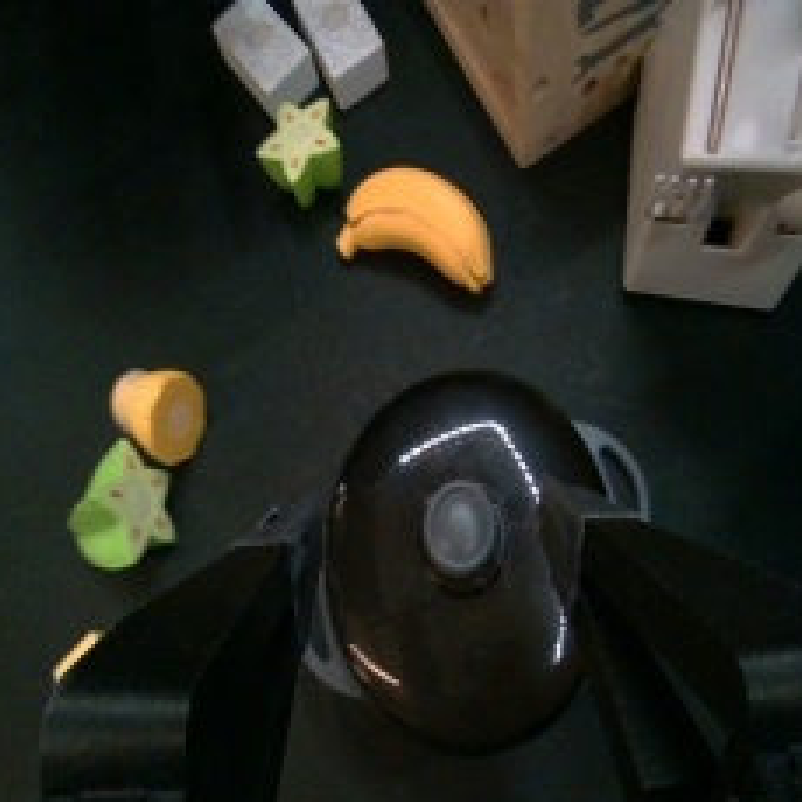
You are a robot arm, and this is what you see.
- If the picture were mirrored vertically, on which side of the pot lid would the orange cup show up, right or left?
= left
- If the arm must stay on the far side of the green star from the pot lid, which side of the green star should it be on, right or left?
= left
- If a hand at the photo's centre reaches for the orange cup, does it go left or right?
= left
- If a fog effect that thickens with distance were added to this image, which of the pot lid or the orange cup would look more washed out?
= the orange cup
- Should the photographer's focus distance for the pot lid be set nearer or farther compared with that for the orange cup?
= nearer
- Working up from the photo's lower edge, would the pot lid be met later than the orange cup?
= no
